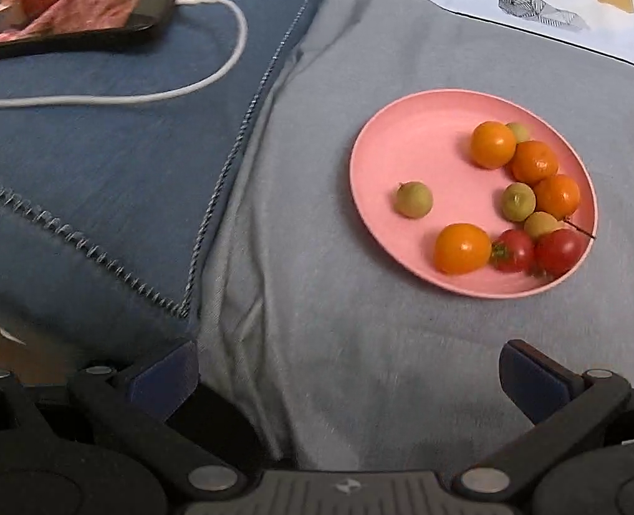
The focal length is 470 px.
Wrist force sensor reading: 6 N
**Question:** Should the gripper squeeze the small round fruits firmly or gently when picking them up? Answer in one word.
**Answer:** Gently

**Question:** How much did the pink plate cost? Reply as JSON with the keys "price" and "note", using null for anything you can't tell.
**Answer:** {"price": null, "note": "The photo doesn't show what the plate cost."}

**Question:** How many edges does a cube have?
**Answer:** Twelve edges

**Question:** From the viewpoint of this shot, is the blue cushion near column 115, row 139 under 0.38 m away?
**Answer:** yes

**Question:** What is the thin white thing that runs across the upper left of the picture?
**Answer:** A white cable

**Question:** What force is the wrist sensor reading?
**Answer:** 6 N

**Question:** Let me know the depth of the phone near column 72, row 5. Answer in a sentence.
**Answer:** I'd estimate 0.229 m.

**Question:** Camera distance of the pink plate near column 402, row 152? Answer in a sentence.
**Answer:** It's about 0.367 m away.

